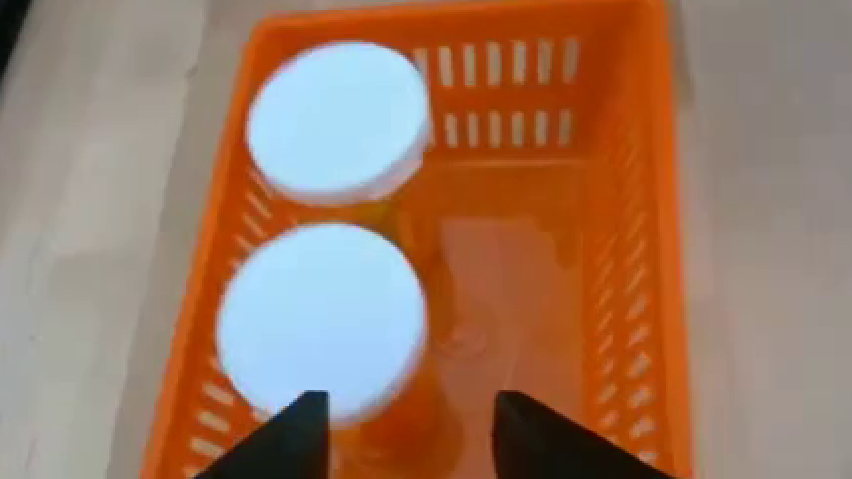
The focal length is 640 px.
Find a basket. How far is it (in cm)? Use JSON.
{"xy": [540, 185], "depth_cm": 20.9}
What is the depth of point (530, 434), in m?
0.09
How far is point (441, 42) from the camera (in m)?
0.18
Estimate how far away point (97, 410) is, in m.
0.22
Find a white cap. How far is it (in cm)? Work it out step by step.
Position in the image: (339, 111)
Opposite edges: (248, 138), (428, 109)
Size in pixels = √((428 - 248)² + (138 - 109)²) = 182 px
Actual size ≈ 4.6 cm
Depth = focal length × actual size / size in pixels = 640 × 4.6 / 182 = 16.2 cm
